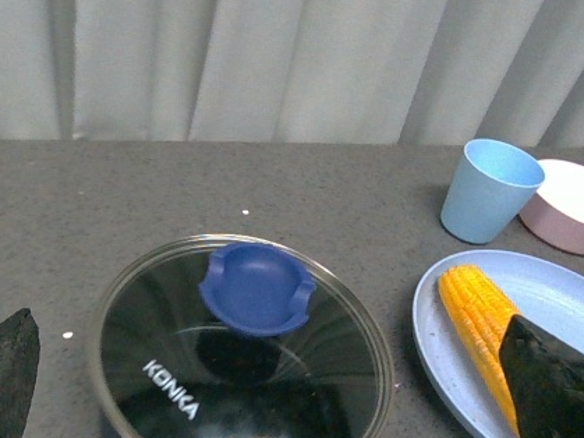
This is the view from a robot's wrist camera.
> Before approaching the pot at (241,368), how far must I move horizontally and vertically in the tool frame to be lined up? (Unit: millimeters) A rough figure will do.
right: 4, down: 145
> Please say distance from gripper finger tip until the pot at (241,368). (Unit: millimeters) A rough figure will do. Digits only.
202
